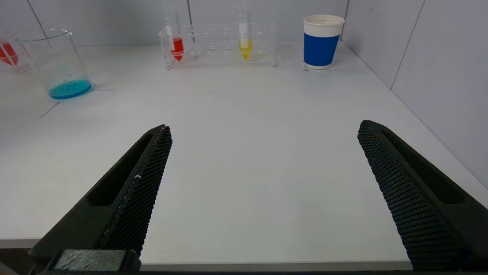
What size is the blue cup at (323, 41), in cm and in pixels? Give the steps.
Actual span ≈ 10.9 cm
Edge pixels: (323, 69), (324, 15)
Span in the image = sqrt((324 - 323)^2 + (69 - 15)^2) = 54 px
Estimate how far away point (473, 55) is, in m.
0.274
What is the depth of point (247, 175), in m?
0.286
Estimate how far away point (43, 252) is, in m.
0.062
